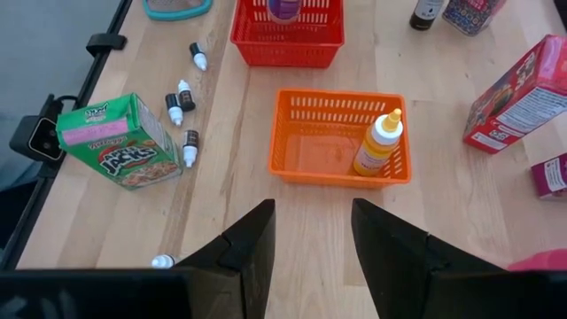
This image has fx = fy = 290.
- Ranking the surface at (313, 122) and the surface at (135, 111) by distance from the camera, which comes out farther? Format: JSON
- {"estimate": "surface at (313, 122)"}
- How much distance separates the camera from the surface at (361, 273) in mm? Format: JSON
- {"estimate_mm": 316}
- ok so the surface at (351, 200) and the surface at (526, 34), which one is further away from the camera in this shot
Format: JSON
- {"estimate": "surface at (526, 34)"}
